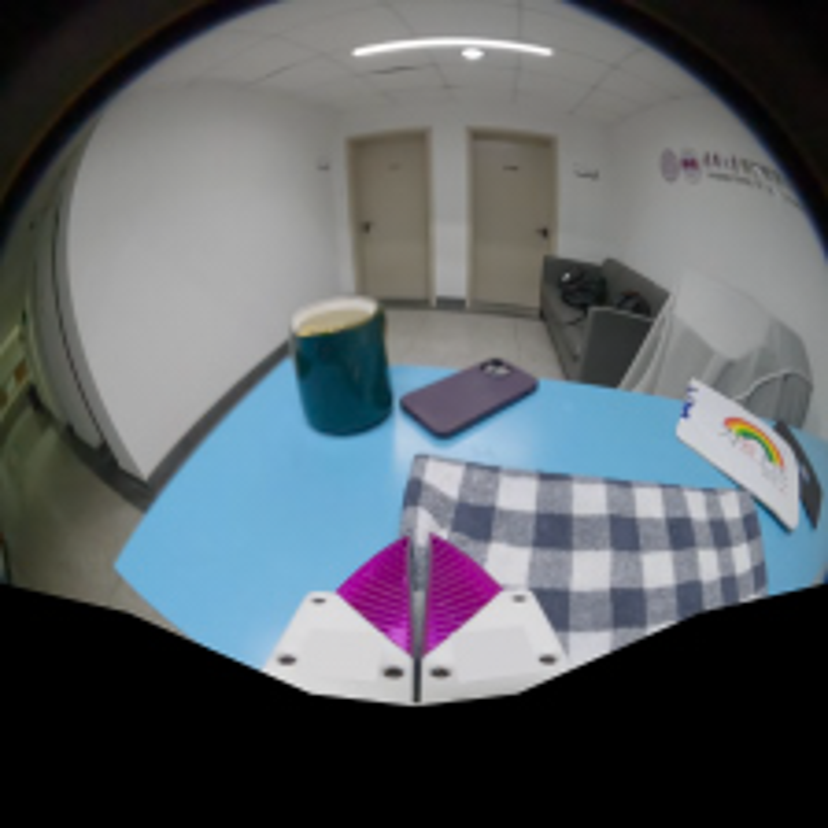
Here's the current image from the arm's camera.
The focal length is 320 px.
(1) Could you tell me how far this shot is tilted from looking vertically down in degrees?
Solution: 54 deg
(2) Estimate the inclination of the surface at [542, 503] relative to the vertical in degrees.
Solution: 89 deg
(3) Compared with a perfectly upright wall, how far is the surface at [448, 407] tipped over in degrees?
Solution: 88 deg
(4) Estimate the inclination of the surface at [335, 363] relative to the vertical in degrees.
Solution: 6 deg
